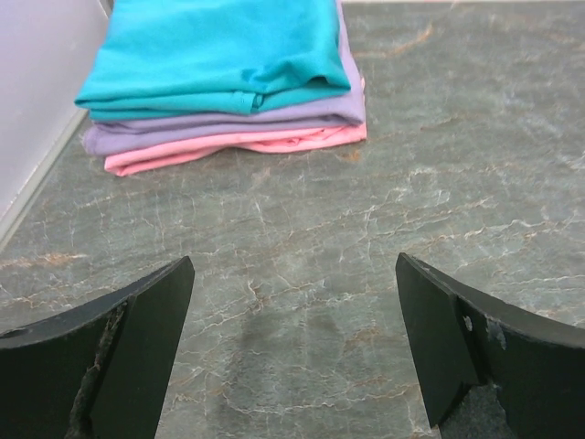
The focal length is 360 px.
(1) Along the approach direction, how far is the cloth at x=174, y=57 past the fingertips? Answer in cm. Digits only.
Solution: 21.9
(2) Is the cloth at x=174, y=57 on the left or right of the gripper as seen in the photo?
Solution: left
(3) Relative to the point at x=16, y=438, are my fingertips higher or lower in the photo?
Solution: higher
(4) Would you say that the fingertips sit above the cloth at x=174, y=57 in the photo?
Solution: no
